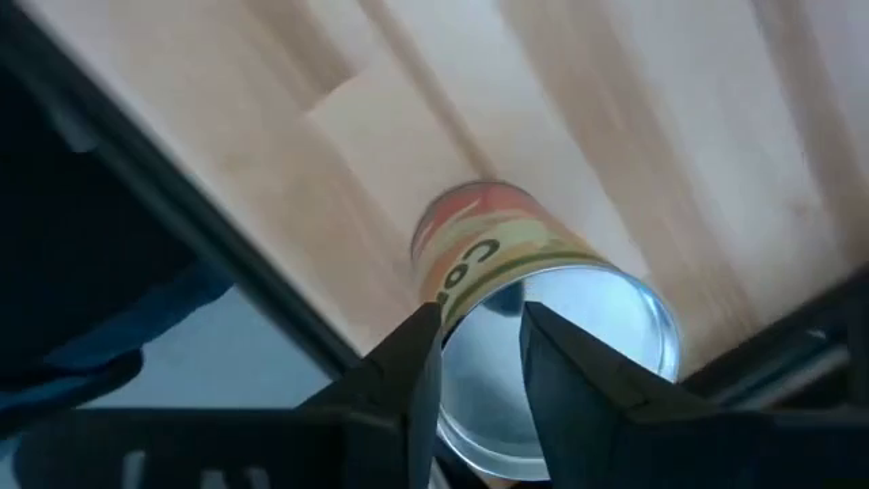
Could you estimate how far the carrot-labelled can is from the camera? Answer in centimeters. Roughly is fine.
around 11 cm

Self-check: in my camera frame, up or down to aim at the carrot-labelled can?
up

